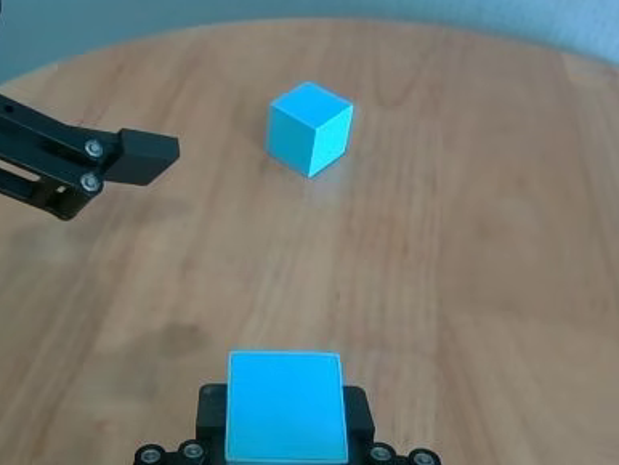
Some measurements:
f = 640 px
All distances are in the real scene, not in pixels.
distance the spot at (436, 311) to the spot at (246, 50): 8.6 inches
sensor-to-spot at (7, 273) distance: 10.1 inches
depth separation the light blue block at (287, 406) to the spot at (401, 165): 7.1 inches
